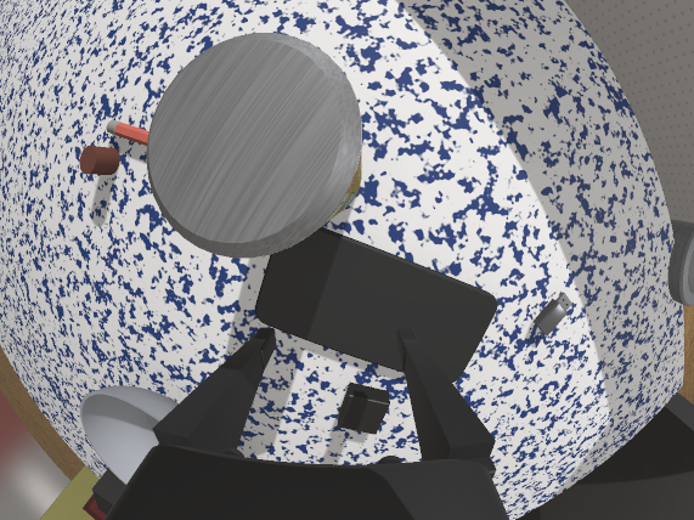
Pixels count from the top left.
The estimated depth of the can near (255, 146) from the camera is 5.7 centimetres.
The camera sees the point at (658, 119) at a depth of 25.9 centimetres.
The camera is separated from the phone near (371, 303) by 19.4 centimetres.
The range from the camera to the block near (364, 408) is 20.2 centimetres.
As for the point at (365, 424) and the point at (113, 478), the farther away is the point at (113, 478).
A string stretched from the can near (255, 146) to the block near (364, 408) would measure 19.7 centimetres.
